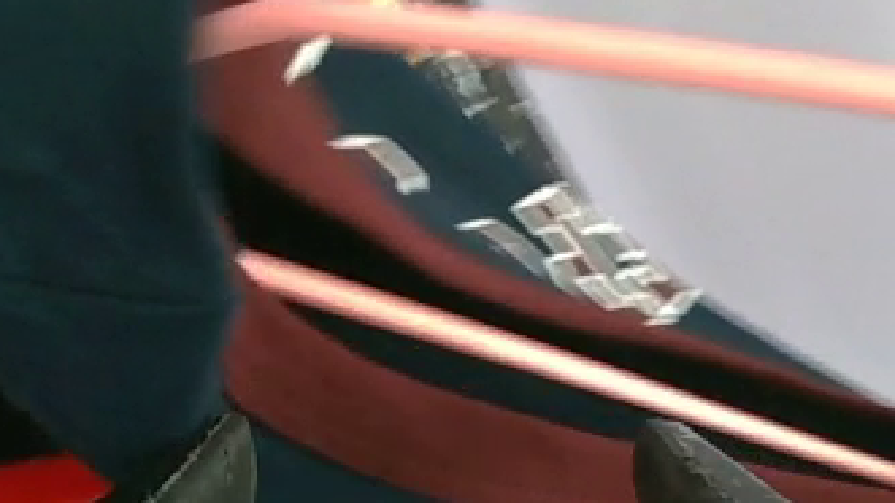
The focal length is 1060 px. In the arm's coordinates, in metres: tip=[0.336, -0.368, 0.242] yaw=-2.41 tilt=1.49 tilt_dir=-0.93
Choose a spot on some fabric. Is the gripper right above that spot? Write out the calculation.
Fabric: pixel (447, 490)
Going straight down, the gripper lands at: (340, 495)
Offset right in the picture ≈ 0.015 m
Offset up in the picture ≈ 0.003 m
Picture right, in the arm's axes = (cos(yaw), sin(yaw)) = (cos(-2.41), sin(-2.41)) = (-0.744, -0.668)
Picture up, in the arm's axes = (-sin(yaw), cos(yaw)) = (0.668, -0.744)
Move = offset right × picture right + offset up × picture up = 0.015 × (-0.744, -0.668) + 0.003 × (0.668, -0.744) = (-0.009, -0.012) m
New position = tip + move = (0.336, -0.368) + (-0.009, -0.012) = (0.327, -0.380) m
Distance to move = √((-0.009)² + (-0.012)²) = 0.015 m
Lined up (within 0.02 m)? 0.015 < 0.02, so yes
